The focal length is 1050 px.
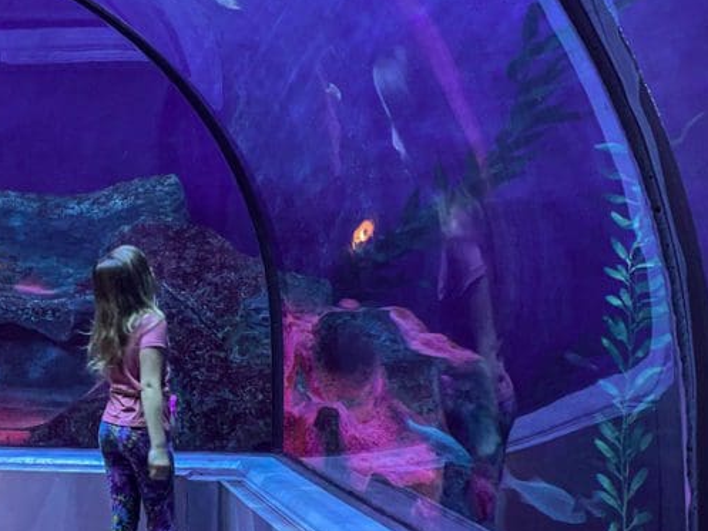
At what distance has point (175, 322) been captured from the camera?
6537 millimetres

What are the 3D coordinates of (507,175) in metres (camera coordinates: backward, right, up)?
(-3.21, 0.44, 0.26)

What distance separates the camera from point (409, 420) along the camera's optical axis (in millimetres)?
4132

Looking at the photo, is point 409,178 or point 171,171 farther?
point 171,171

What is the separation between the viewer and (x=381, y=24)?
3.97 m

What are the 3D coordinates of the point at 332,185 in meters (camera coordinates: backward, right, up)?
(-5.01, -0.11, 0.37)

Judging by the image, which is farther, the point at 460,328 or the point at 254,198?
the point at 254,198

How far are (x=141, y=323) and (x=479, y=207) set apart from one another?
5.80 ft

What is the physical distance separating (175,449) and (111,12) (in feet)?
8.62

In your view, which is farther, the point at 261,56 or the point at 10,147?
the point at 10,147

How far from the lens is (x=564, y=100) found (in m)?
2.81

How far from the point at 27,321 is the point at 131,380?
7.68ft

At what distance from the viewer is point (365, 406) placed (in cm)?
470

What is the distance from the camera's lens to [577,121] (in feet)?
9.05

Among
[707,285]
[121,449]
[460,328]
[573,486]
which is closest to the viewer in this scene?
[707,285]

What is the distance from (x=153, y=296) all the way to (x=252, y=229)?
70.3 inches

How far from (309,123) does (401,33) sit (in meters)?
1.29

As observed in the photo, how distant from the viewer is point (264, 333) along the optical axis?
6.40m

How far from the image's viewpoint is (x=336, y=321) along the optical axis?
5204mm

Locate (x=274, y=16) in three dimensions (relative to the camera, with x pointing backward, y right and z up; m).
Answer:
(-4.89, -0.37, 1.14)

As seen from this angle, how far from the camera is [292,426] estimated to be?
5948mm

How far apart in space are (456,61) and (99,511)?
3033mm

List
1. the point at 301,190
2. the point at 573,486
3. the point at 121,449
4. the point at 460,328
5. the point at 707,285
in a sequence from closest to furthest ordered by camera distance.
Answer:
the point at 707,285 < the point at 573,486 < the point at 460,328 < the point at 121,449 < the point at 301,190
